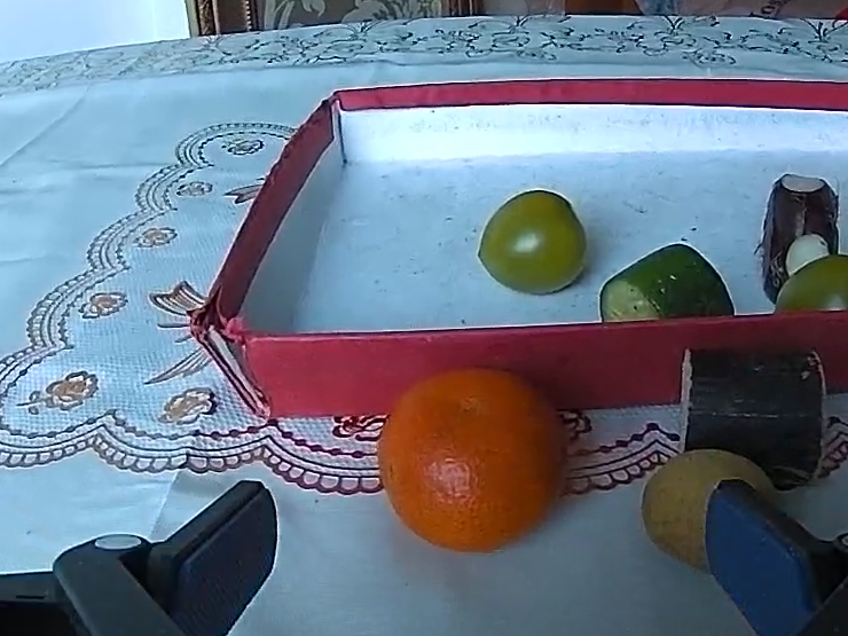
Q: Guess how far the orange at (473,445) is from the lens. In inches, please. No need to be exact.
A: 7
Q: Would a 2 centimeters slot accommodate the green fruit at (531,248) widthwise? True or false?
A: false
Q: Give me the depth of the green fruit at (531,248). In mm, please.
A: 278
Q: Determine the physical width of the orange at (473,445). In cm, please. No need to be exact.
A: 4
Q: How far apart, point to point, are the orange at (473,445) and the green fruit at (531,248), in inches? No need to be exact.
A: 4
